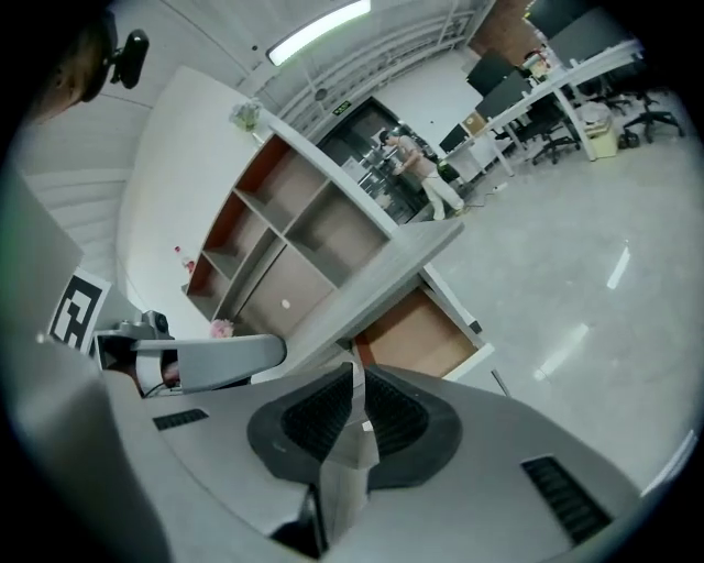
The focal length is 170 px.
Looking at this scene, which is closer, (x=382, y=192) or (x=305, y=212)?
(x=305, y=212)

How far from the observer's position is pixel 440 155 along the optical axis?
2480 mm

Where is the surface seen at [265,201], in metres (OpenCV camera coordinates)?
(-0.377, -0.334, 0.602)

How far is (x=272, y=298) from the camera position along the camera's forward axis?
754 millimetres

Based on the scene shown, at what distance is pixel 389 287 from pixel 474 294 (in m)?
1.004

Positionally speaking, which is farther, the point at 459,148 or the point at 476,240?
the point at 459,148

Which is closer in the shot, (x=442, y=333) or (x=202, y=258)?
(x=442, y=333)

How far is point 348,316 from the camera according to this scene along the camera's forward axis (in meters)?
0.272

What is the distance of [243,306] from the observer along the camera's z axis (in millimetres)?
782

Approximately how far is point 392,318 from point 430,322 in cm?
9.0

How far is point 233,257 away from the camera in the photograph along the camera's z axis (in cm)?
67.7

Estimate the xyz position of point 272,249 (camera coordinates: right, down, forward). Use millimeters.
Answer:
(-358, -139, 657)

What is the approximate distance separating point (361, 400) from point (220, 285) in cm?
91.0

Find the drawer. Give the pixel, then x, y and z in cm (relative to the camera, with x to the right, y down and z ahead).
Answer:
(419,334), at (12.3, 10.3, 30.1)

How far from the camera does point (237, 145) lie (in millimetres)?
521

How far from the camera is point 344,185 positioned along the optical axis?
0.560 metres

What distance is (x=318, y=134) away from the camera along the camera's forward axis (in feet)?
8.079

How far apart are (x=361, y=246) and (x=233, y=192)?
0.537 metres
